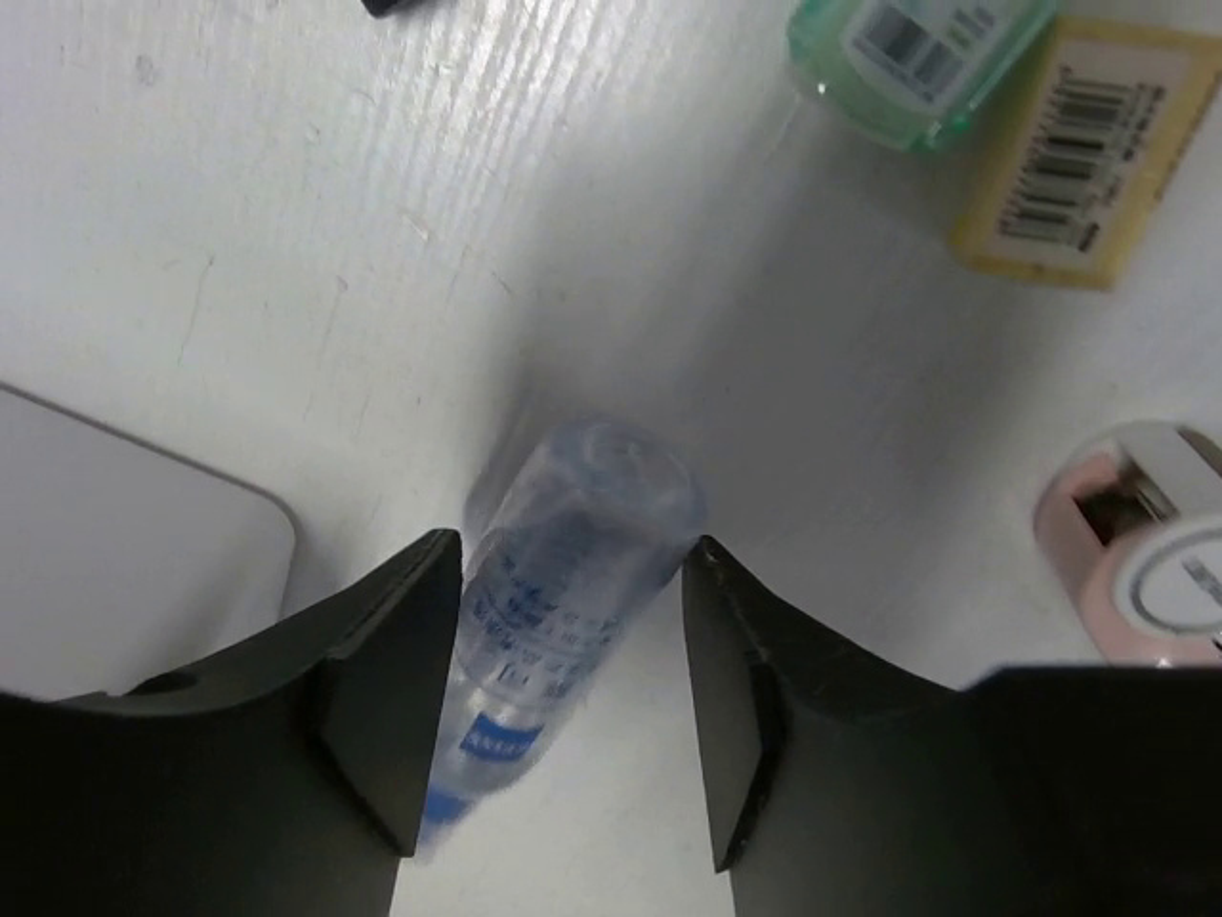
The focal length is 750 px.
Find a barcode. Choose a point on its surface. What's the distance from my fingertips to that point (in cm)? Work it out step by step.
Where the fingertips would meet: pixel (569, 550), depth ~ 14.9 cm
Barcode: pixel (1072, 161), depth ~ 9.7 cm
Ahead = object depth - fingertip depth = 9.7 - 14.9 = -5.2 cm
Right of the fingertips ~ 6.8 cm
Down from the fingertips ~ -5.7 cm
Total distance = sqrt(ahead**2 + right**2 + down**2) = sqrt((-5.2)**2 + 6.8**2 + (-5.7)**2) = 10.3 cm
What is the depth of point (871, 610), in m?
0.159
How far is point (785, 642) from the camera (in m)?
0.089
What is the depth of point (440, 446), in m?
0.151
